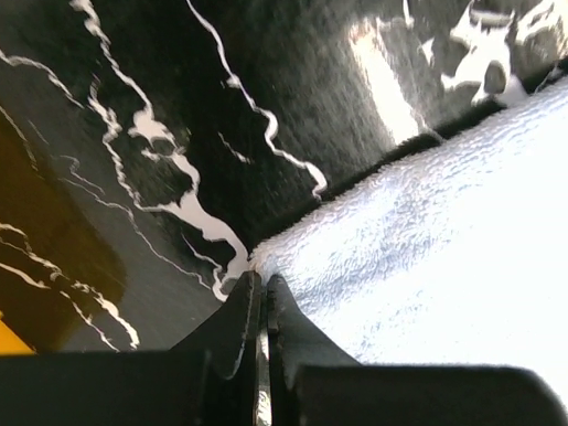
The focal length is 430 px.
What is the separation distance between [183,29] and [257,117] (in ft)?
0.101

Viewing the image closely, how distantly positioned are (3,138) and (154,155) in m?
0.045

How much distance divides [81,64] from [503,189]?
0.130 m

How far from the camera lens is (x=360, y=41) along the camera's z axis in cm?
12.0

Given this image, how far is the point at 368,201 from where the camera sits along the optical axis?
13.9 centimetres

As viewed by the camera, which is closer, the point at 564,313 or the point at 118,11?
the point at 118,11

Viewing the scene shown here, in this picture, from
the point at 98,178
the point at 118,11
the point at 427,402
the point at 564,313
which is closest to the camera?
the point at 427,402

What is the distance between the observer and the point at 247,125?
12.9 centimetres

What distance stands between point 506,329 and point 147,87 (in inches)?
6.00

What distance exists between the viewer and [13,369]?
0.032 m

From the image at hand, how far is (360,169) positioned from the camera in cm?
13.7

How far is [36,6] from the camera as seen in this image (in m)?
0.112

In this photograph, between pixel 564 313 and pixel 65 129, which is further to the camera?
pixel 564 313

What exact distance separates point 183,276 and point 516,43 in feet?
0.414

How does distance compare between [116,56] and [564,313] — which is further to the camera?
[564,313]

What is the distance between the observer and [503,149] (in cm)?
13.1

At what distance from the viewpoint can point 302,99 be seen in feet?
0.416

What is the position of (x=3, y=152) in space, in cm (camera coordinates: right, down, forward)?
(-8.5, -1.8, 12.8)

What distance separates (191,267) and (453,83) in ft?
0.336

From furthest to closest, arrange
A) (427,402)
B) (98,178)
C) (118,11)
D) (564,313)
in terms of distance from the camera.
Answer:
1. (564,313)
2. (98,178)
3. (118,11)
4. (427,402)

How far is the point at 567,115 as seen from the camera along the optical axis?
5.00 inches

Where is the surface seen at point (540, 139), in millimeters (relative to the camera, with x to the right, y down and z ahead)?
(76, -22, 129)

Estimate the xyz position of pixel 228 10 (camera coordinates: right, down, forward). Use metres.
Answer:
(-0.015, -0.054, 0.115)
